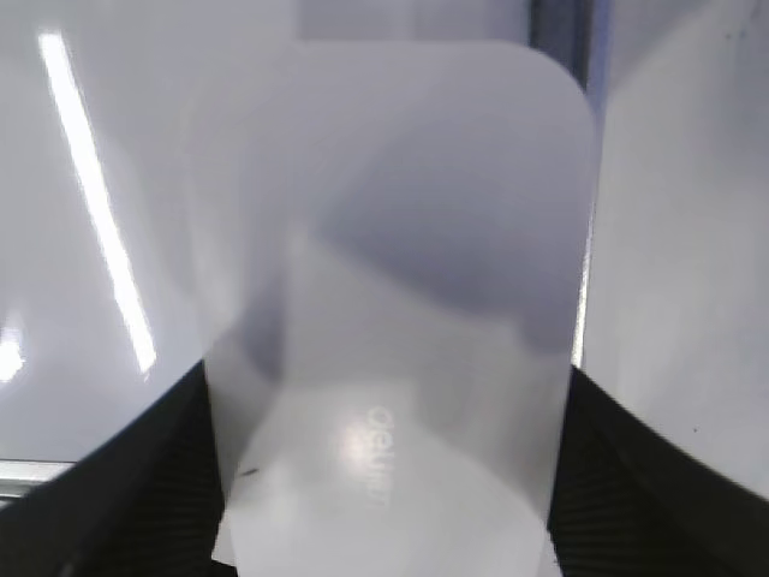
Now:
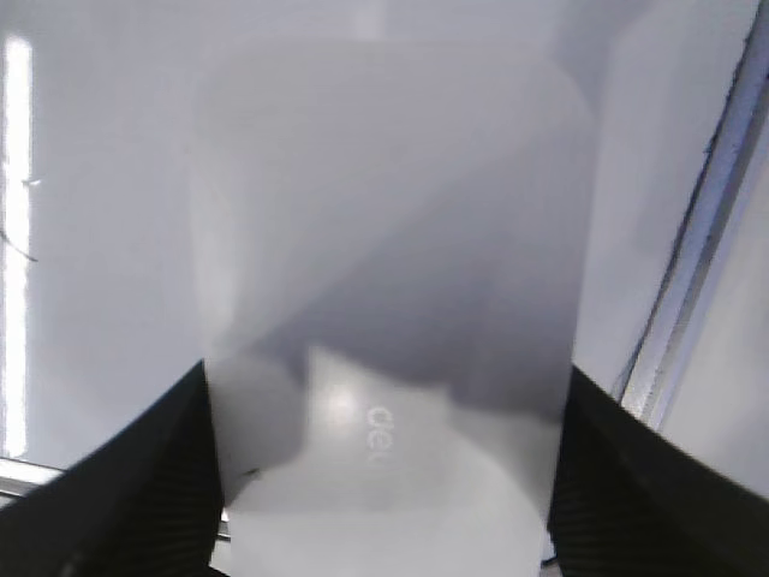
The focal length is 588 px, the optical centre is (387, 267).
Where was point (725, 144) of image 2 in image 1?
out of view
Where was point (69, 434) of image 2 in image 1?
out of view
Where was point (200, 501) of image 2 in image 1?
on the gripper
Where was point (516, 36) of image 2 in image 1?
out of view
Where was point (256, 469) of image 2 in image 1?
moved
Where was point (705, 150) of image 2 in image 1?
out of view
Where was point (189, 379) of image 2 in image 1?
on the gripper
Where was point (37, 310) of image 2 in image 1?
out of view
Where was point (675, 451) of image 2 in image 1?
on the gripper
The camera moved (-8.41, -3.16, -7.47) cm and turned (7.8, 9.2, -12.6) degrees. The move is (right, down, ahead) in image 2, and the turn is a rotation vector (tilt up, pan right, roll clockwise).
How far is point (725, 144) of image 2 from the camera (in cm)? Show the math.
Match in image 1: out of view, so can't triangulate
Estimated depth ≈ 21.4 cm
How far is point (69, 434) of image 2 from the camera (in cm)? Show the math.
Match in image 1: out of view, so can't triangulate
Estimated depth ≈ 26.2 cm
